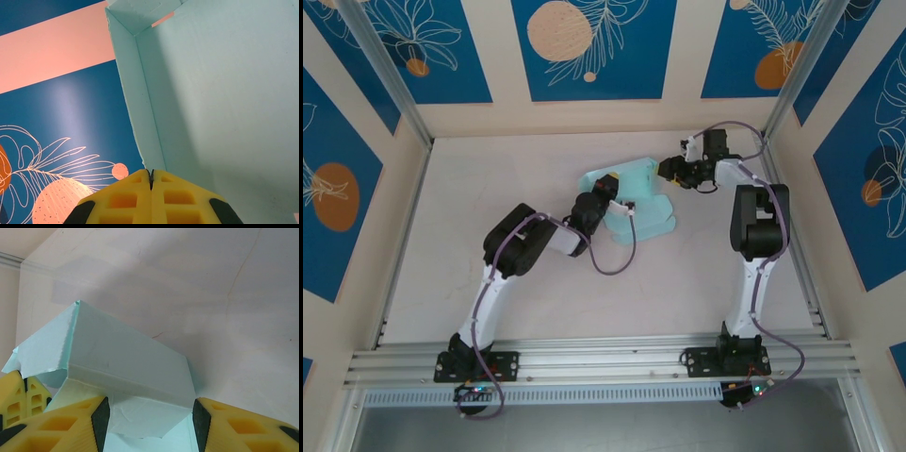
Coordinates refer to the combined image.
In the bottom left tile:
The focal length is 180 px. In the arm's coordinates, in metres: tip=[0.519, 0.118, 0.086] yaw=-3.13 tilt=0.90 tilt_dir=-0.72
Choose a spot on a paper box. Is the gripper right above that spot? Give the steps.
Paper box: pixel (125, 363)
Spot straight below the gripper: (210, 388)
Gap right in the image ~ -0.015 m
Gap up in the image ~ 0.021 m
Image right, in the arm's axes = (cos(yaw), sin(yaw)) = (cos(-3.13), sin(-3.13)) = (-1.000, -0.012)
Image up, in the arm's axes = (-sin(yaw), cos(yaw)) = (0.012, -1.000)
Move = gap right * image right + gap up * image up = -0.015 * (-1.000, -0.012) + 0.021 * (0.012, -1.000) = (0.015, -0.021) m
New position = tip + move = (0.519, 0.118) + (0.015, -0.021) = (0.534, 0.097) m
Length of the move = sqrt(0.015**2 + (-0.021)**2) = 0.026 m
Lined up (within 0.02 m)? 0.026 >= 0.02, so no
